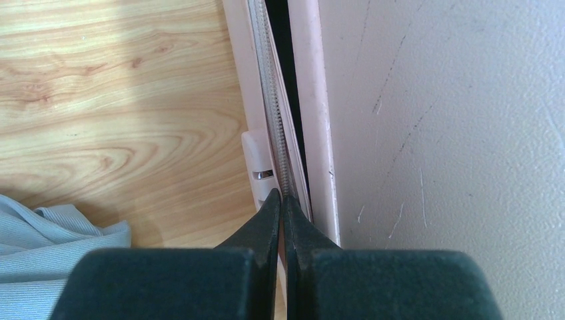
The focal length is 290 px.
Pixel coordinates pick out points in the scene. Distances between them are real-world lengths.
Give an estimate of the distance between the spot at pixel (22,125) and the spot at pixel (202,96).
12.0 centimetres
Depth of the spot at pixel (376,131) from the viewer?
8.6 centimetres
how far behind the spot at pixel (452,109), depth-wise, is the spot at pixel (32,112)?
12.8 centimetres
